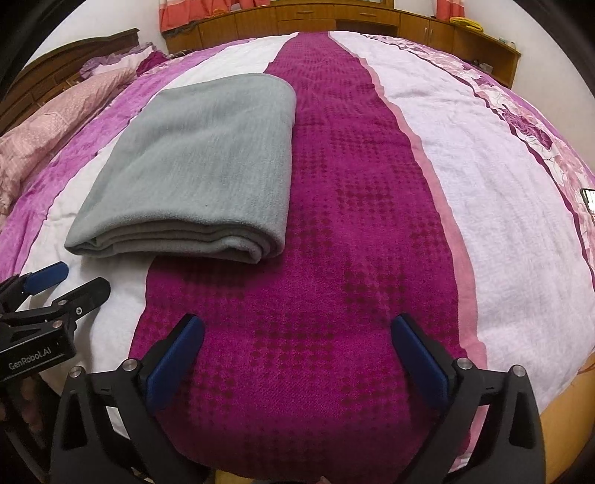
Could you check if the point at (382, 179) is closer to the camera than 28 cm? (Y/N)
Y.
The point at (191, 289) is how far from the point at (144, 143)?
About 13.8 cm.
As seen in the photo, which lies farther from the camera: the point at (300, 126) or the point at (426, 98)?
The point at (426, 98).
Looking at this photo, what's the depth of the point at (144, 143)?
About 14.6 cm.
